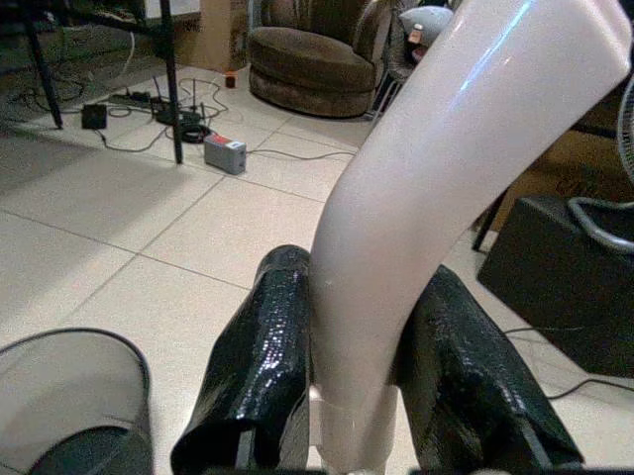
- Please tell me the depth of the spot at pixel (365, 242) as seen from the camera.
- 6.4 cm.
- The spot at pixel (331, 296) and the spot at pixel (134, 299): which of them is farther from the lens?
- The spot at pixel (134, 299).
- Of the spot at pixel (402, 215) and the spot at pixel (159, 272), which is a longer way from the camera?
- The spot at pixel (159, 272).
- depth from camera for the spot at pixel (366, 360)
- 7.3 cm.
